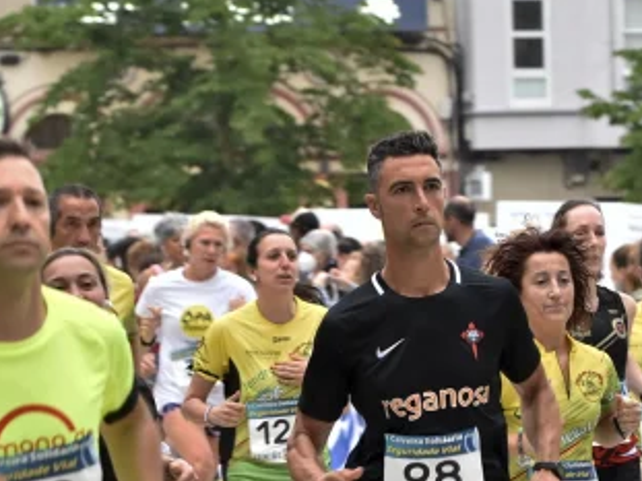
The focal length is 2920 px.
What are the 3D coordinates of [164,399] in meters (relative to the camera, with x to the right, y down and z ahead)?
(-0.84, 0.86, 15.79)

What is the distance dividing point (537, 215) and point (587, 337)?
400 inches

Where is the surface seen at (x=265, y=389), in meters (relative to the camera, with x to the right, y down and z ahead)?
(-0.23, 0.61, 12.01)

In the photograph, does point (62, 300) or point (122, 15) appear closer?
point (62, 300)

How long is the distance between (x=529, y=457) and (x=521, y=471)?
2.56ft

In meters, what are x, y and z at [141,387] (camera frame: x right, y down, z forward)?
(-0.41, 0.33, 6.62)

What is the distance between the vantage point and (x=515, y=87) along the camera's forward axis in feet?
172

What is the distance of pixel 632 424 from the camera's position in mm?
10202

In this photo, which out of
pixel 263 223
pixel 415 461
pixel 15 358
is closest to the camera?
pixel 15 358

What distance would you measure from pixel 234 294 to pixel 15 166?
934cm

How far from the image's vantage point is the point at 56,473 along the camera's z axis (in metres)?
5.96

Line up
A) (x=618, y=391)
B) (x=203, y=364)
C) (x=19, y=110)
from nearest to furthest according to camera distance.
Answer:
(x=618, y=391) < (x=203, y=364) < (x=19, y=110)

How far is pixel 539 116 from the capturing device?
5220 cm

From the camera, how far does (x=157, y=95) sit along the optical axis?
41.1 m

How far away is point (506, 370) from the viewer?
8342 mm

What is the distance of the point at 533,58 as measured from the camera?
52.5 metres

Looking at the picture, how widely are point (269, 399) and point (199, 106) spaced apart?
28448 millimetres

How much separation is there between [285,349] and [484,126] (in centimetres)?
4002

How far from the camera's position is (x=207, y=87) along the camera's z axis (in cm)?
3999

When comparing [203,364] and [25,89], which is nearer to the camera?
[203,364]

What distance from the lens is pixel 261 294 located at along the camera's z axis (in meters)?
12.1

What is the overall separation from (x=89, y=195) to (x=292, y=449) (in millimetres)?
2251
